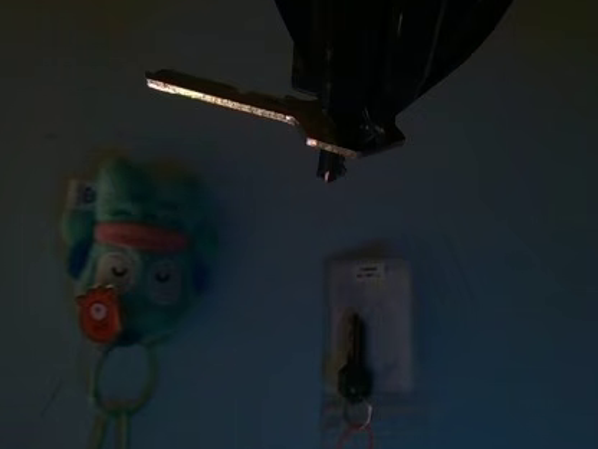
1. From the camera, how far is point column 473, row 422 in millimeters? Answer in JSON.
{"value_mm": 369}
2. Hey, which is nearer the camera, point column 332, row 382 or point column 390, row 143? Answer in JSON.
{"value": "point column 390, row 143"}
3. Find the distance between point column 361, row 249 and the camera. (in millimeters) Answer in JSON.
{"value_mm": 379}
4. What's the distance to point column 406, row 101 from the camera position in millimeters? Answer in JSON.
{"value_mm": 98}
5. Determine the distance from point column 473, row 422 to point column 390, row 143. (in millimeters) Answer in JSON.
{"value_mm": 308}
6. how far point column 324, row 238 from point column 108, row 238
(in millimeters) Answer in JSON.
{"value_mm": 135}
